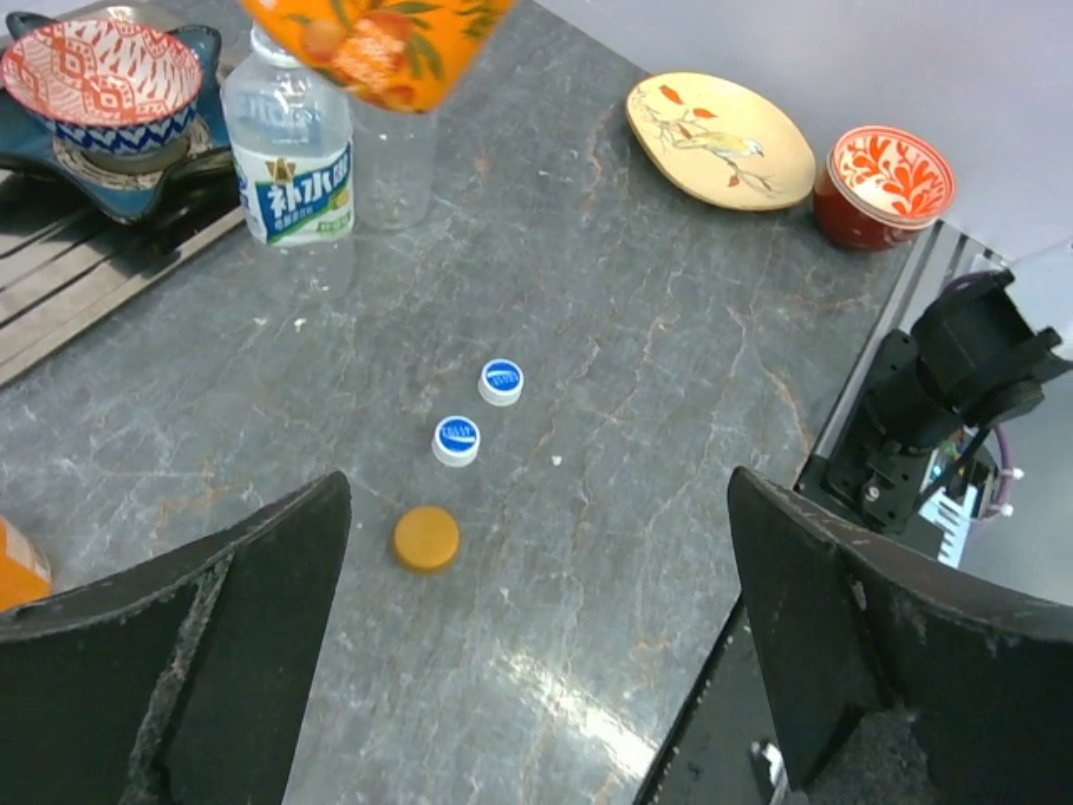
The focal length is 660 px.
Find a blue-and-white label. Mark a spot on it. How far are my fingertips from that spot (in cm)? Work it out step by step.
Where the fingertips would meet: pixel (539, 487), depth ~ 14.9 cm
Blue-and-white label: pixel (297, 178), depth ~ 36.4 cm
Forward = object depth - fingertip depth = 36.4 - 14.9 = 21.5 cm
Right of the fingertips ~ -13.7 cm
Down from the fingertips ~ -14.5 cm
Distance = sqrt(forward**2 + right**2 + down**2) = sqrt(21.5**2 + (-13.7)**2 + (-14.5)**2) = 29.3 cm
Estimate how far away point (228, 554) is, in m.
0.096
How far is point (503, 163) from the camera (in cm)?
59.0
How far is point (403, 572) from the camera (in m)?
0.389
